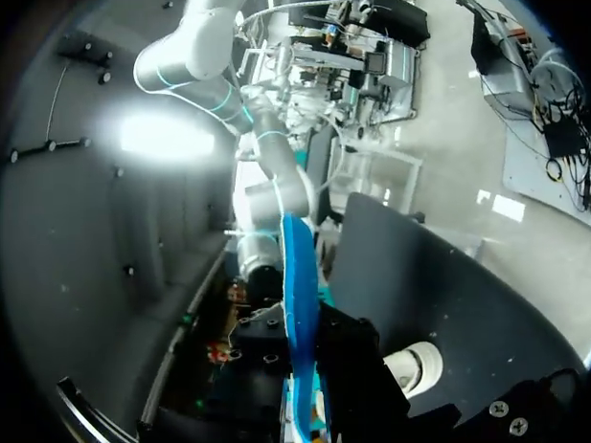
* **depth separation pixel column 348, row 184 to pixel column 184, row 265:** 1.25 m
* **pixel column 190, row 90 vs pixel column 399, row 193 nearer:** Pixel column 190, row 90
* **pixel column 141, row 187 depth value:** 2.37 m
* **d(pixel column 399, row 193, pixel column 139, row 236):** 3.50 m
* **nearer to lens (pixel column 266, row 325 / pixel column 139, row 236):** Pixel column 266, row 325
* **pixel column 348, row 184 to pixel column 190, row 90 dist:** 2.59 m
